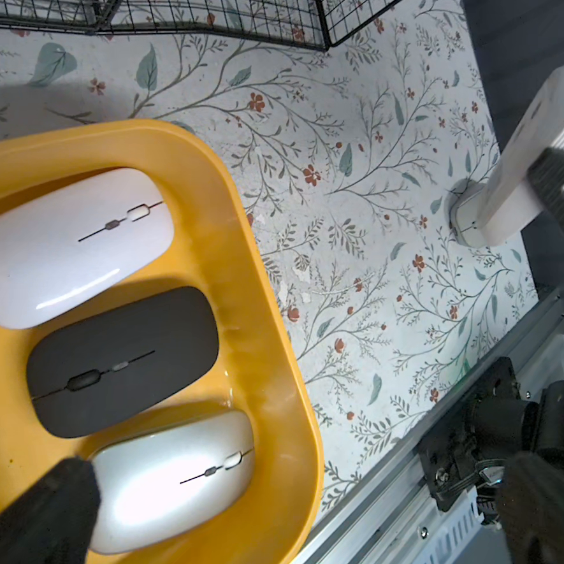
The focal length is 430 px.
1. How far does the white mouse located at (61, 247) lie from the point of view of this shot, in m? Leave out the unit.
0.223
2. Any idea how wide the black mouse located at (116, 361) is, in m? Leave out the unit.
0.055
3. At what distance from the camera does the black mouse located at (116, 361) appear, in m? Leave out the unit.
0.232
